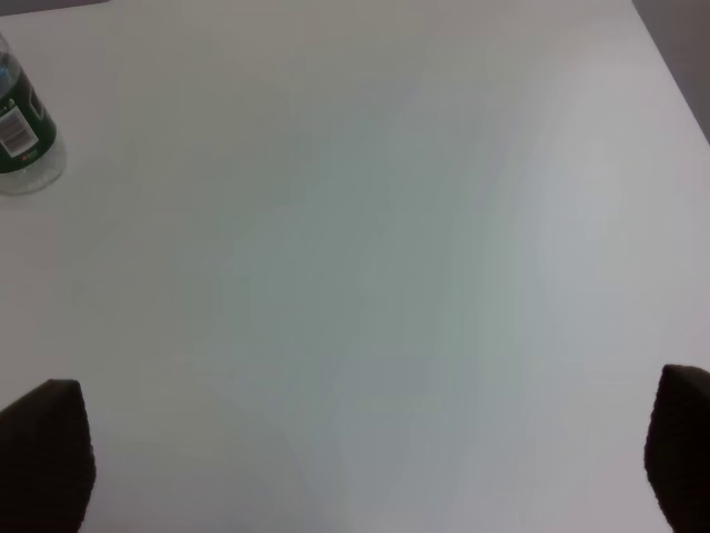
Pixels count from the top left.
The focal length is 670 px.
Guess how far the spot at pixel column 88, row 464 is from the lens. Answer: about 0.120 metres
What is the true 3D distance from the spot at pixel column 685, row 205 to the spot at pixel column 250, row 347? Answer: about 0.310 metres
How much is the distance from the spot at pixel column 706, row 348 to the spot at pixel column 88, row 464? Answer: about 0.380 metres
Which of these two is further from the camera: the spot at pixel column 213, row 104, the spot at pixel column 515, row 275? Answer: the spot at pixel column 213, row 104
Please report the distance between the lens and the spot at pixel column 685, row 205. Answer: about 0.464 metres
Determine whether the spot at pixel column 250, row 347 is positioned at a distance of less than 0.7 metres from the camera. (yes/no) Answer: yes
